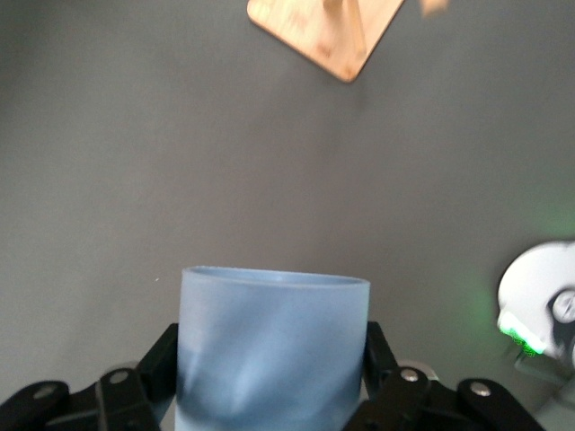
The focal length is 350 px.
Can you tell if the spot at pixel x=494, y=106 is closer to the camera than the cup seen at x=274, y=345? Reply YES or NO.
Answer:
NO
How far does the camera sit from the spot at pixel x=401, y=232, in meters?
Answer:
0.532 meters
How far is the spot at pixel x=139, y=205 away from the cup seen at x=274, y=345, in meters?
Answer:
0.477 meters
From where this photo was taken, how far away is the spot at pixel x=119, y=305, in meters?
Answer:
0.579 meters
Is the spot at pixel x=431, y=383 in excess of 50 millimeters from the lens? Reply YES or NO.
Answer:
YES
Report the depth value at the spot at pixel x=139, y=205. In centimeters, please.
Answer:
52.3 centimeters
